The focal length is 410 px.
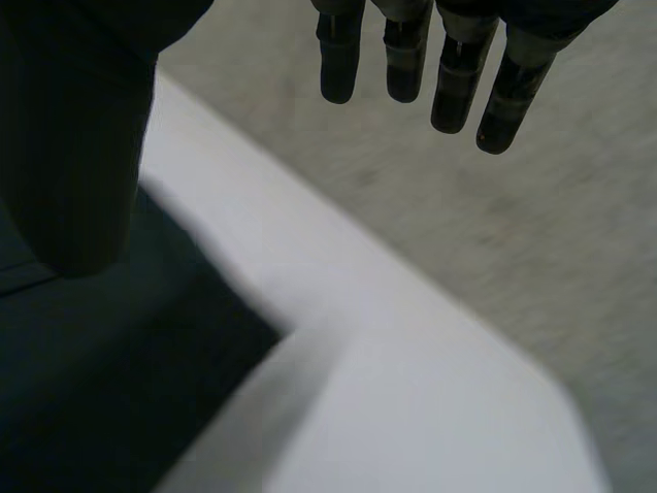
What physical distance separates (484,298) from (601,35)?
0.38m

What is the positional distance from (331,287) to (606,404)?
0.48 m

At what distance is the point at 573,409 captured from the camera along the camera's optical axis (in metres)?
0.63

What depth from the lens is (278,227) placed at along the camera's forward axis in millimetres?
546

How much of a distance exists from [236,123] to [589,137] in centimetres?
52.5

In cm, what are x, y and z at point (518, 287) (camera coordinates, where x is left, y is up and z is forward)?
(-28.8, -6.2, 61.8)

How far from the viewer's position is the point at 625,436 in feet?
2.09

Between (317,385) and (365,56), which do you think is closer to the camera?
(317,385)

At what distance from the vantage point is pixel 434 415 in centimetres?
45.5

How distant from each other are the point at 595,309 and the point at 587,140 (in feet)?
0.80

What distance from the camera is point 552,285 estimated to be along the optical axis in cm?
60.2

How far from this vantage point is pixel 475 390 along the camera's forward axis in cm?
52.4

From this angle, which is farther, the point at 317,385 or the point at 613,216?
the point at 613,216

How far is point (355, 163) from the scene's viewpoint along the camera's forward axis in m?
0.64

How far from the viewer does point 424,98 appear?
58.2cm

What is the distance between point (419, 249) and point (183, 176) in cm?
36.7

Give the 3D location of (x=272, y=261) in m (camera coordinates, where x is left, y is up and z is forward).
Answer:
(0.067, -0.018, 0.491)

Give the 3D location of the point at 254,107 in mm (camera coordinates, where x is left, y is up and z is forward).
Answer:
(123, 229, 667)

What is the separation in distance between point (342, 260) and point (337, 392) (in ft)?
0.67

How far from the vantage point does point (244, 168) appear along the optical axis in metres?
0.60
